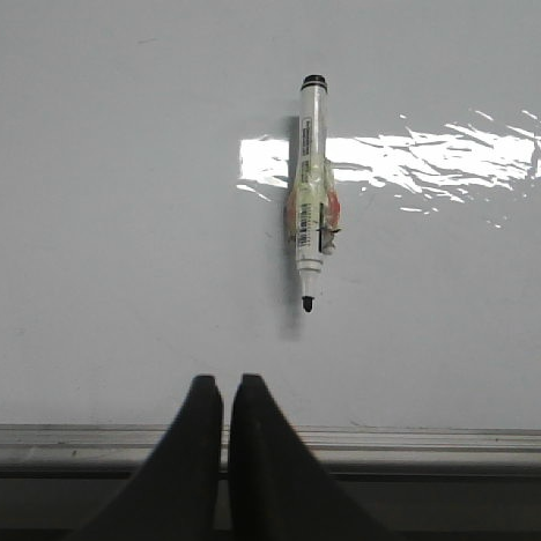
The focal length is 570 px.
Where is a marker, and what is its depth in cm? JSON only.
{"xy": [313, 201], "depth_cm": 30.1}
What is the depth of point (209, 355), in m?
0.300
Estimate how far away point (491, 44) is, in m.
0.373
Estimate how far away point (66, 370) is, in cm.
29.3
